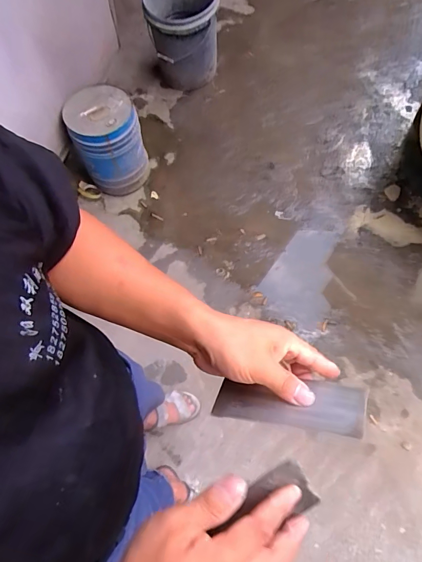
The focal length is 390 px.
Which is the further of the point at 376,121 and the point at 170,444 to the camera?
the point at 376,121

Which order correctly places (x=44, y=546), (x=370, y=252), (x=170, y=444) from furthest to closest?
(x=370, y=252), (x=170, y=444), (x=44, y=546)

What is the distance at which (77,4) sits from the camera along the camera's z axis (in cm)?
144.4

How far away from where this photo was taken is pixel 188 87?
2.020 metres

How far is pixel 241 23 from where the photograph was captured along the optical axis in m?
2.236

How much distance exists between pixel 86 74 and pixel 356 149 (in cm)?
123.8

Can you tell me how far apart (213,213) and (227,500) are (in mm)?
1589

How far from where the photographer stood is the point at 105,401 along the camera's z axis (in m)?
0.383

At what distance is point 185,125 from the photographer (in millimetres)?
1920

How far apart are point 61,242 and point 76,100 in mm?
1360

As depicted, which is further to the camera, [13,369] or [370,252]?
[370,252]

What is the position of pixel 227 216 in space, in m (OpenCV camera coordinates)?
(0.074, -0.296, 1.797)

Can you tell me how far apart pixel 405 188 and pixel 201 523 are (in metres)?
1.857

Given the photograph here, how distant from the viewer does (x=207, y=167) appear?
1858 mm

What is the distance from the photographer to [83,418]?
1.115 ft

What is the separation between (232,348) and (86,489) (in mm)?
168

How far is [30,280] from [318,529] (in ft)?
4.413

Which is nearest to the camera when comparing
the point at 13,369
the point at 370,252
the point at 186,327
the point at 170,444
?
the point at 13,369

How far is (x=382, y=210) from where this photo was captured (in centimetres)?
174.8

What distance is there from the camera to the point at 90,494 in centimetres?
33.6

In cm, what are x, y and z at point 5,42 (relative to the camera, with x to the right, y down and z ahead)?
(-70.5, -82.2, 135.0)

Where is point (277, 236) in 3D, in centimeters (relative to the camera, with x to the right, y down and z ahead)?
(29.5, -19.8, 173.1)

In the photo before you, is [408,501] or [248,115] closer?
[408,501]
